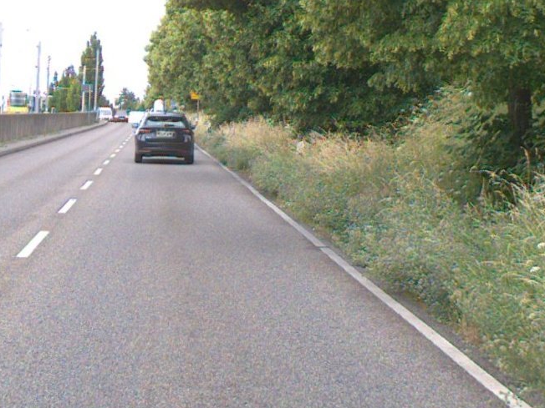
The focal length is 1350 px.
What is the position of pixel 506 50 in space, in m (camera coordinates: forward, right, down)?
(14.08, 2.41, -1.52)

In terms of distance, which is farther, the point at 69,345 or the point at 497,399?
the point at 69,345

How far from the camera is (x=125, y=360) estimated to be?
834cm

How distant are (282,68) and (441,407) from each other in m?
22.3

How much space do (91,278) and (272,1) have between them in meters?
18.1

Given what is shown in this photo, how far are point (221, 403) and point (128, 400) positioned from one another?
1.63 feet

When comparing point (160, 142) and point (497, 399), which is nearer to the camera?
point (497, 399)

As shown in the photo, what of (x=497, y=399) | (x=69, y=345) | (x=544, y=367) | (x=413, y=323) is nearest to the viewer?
(x=497, y=399)

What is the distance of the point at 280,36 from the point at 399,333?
20400 millimetres

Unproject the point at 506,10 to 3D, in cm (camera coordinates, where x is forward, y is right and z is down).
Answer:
(1399, 240, -190)

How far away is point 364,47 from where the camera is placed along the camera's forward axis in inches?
739

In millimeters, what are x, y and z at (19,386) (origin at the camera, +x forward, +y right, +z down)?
(7509, -1407, 967)

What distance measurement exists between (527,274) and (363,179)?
10.1 metres

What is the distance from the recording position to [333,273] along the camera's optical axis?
13567mm

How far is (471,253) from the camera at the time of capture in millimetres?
10294

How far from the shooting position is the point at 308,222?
19553 millimetres

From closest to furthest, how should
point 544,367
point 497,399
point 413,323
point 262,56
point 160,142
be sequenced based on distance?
point 497,399 < point 544,367 < point 413,323 < point 262,56 < point 160,142

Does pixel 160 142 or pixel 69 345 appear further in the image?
pixel 160 142

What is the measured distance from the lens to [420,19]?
52.5ft

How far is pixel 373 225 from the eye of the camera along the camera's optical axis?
14238 mm

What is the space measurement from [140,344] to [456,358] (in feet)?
6.79

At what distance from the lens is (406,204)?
1341 cm

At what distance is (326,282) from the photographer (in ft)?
41.2
